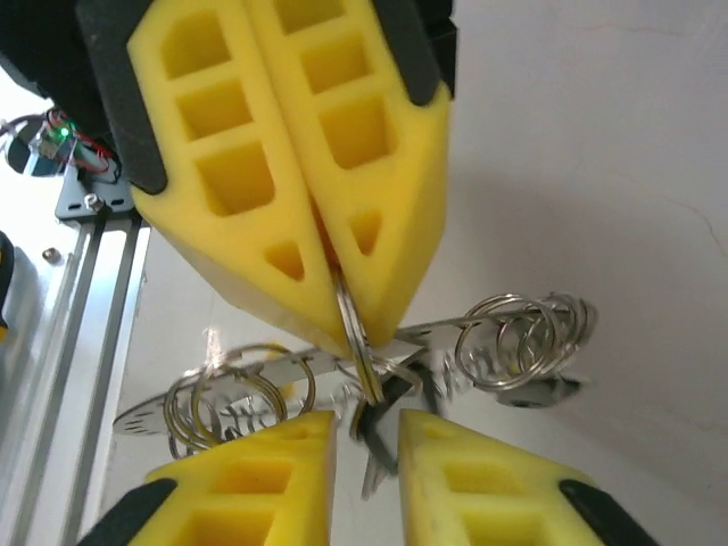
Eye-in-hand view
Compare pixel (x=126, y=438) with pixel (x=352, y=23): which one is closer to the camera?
pixel (x=352, y=23)
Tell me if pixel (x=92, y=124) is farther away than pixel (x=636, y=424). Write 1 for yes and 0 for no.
0
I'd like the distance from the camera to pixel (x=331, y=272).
7cm
